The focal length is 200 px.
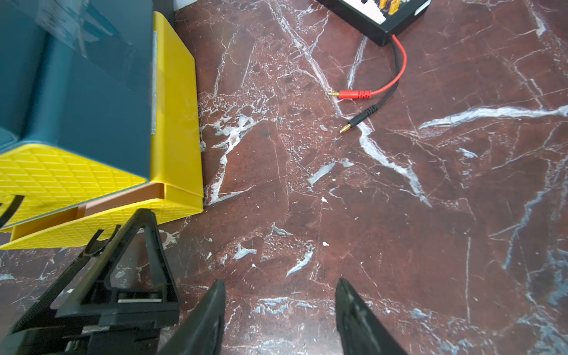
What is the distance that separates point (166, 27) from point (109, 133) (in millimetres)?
169

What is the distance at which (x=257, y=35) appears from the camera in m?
0.291

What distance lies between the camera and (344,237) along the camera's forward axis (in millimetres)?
191

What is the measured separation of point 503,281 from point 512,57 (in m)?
0.202

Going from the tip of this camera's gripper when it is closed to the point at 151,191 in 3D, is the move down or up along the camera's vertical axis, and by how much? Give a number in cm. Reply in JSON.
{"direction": "up", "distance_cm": 3.7}

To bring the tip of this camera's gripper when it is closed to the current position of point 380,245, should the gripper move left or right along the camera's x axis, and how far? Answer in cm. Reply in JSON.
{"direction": "right", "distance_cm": 9.2}

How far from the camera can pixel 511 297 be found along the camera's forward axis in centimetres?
15.3

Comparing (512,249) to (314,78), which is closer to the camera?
(512,249)

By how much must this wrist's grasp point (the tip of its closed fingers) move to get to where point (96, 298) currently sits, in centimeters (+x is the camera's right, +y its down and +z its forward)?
(-11.2, 2.0, 2.7)

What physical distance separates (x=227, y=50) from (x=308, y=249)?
283 millimetres

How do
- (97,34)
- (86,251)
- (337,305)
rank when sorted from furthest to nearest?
1. (86,251)
2. (97,34)
3. (337,305)

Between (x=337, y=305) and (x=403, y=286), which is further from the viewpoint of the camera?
(x=403, y=286)

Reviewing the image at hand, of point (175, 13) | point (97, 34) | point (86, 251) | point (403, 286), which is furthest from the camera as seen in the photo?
point (175, 13)

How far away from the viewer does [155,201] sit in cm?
17.4

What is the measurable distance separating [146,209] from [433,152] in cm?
27.6

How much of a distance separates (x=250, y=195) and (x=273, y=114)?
0.098 metres

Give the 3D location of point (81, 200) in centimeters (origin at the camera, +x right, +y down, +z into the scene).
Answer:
(-16.9, 2.0, 17.0)

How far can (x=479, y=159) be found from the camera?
18.3 cm

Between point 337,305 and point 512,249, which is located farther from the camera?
point 512,249

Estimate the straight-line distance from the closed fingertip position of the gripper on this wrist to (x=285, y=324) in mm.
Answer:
117

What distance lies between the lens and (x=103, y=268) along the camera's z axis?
0.433 ft

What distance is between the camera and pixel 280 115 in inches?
9.65

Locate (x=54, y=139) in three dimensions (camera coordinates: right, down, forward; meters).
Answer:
(-0.117, -0.017, 0.104)

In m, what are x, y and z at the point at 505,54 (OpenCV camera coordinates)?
(0.230, -0.114, 0.202)

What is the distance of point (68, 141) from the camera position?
0.360 feet

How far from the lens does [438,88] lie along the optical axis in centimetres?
20.9

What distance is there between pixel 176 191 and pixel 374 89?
23.4cm
